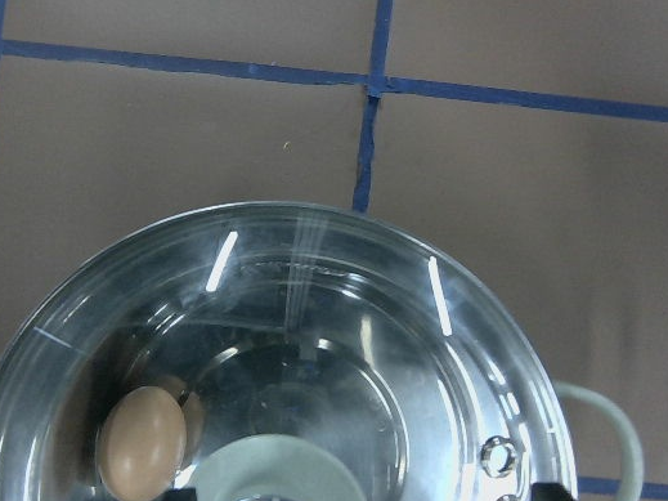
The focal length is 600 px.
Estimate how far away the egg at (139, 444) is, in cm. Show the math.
Real size ≈ 4.2 cm
Edge pixels: (101, 431), (181, 458)
Apparent size = √((181 − 101)² + (458 − 431)²) = 84 px
Distance = focal length × real size / apparent size = 600 × 4.2 / 84 = 30.0 cm
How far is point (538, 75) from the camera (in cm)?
38.0
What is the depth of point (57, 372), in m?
0.25
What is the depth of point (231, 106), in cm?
37.9
